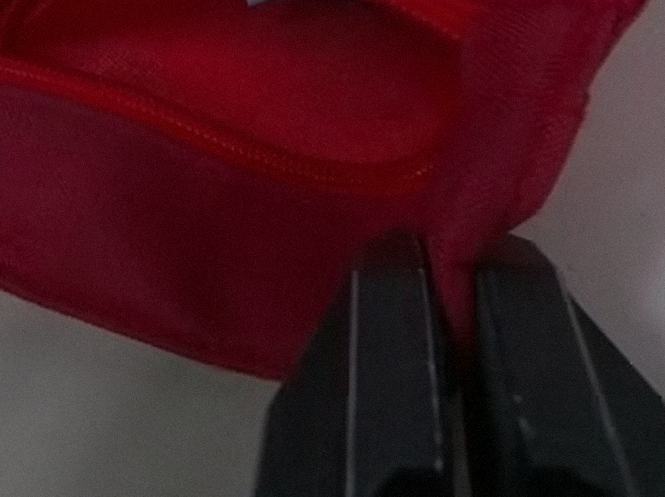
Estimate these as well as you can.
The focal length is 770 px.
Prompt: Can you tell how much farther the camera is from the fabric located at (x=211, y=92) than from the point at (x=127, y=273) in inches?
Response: 0.8

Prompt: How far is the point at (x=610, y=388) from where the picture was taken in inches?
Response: 2.5

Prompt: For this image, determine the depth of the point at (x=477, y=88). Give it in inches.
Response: 3.6

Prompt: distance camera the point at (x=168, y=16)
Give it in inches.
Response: 5.1

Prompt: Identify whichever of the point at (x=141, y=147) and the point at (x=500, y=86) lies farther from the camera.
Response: point at (x=141, y=147)

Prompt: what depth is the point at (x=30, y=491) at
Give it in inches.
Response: 4.1

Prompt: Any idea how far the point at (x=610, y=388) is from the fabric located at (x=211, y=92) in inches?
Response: 3.3

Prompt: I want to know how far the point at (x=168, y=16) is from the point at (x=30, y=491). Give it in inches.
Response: 3.1

